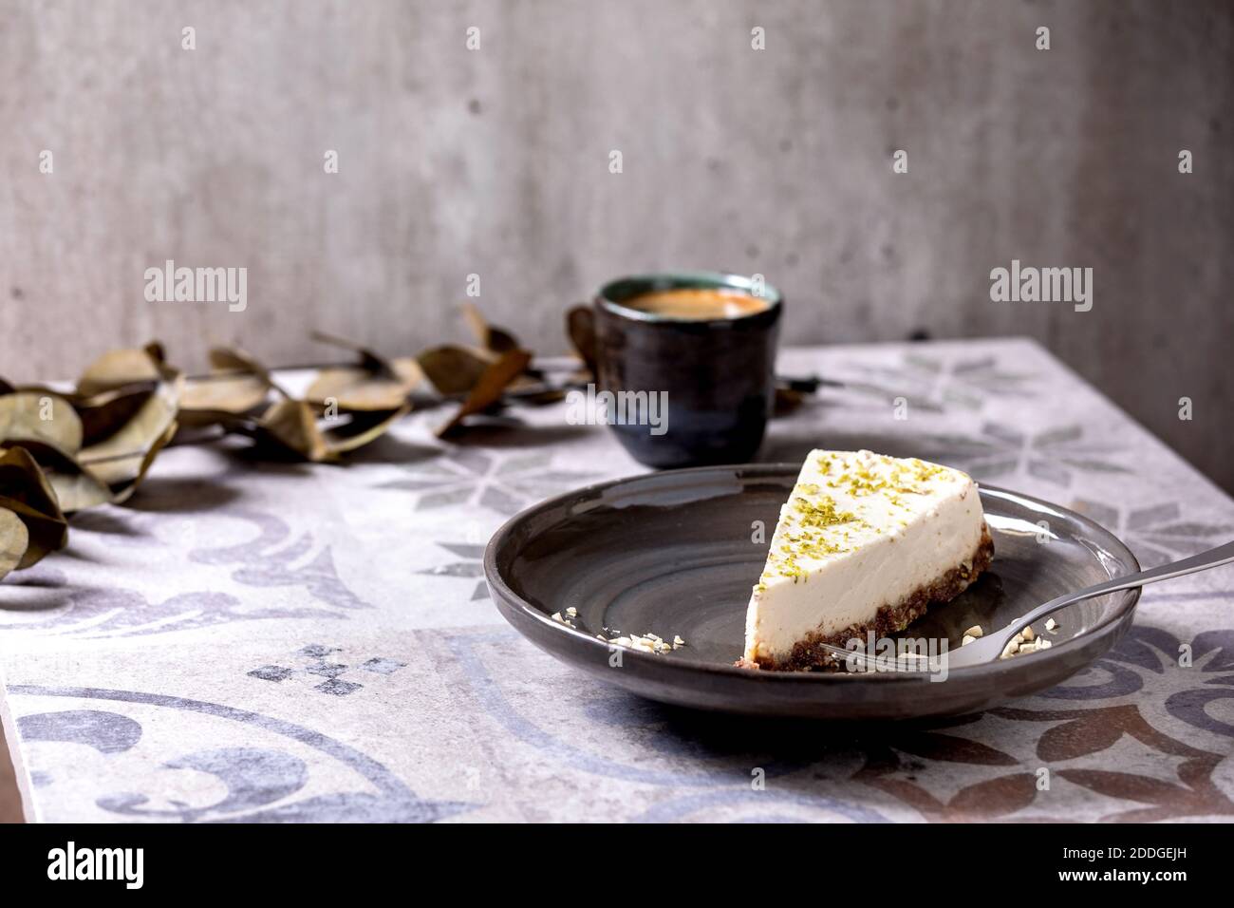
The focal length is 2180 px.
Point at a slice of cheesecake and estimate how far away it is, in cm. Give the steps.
Location: (862, 555)
Edge pixels: (745, 639), (967, 479)
Apparent size = √((967 - 745)² + (639 - 479)²) = 274 px
Physical size ≈ 9.0 cm
Distance = focal length × physical size / apparent size = 2180 × 9.0 / 274 = 71.6 cm
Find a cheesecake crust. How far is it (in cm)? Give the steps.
Location: (885, 614)
Edge pixels: (741, 666), (994, 553)
Apparent size = √((994 - 741)² + (666 - 553)²) = 277 px
Physical size ≈ 9.1 cm
Distance = focal length × physical size / apparent size = 2180 × 9.1 / 277 = 71.6 cm
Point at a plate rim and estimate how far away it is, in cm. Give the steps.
Location: (751, 673)
Edge pixels: (484, 575), (1135, 604)
Apparent size = √((1135 - 484)² + (604 - 575)²) = 652 px
Physical size ≈ 19.8 cm
Distance = focal length × physical size / apparent size = 2180 × 19.8 / 652 = 66.2 cm
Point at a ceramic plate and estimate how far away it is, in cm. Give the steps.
Location: (716, 567)
Edge pixels: (489, 572), (1131, 621)
Apparent size = √((1131 - 489)² + (621 - 572)²) = 644 px
Physical size ≈ 21.4 cm
Distance = focal length × physical size / apparent size = 2180 × 21.4 / 644 = 72.4 cm
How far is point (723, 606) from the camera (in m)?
0.724
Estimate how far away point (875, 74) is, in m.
1.082
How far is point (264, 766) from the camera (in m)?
0.643
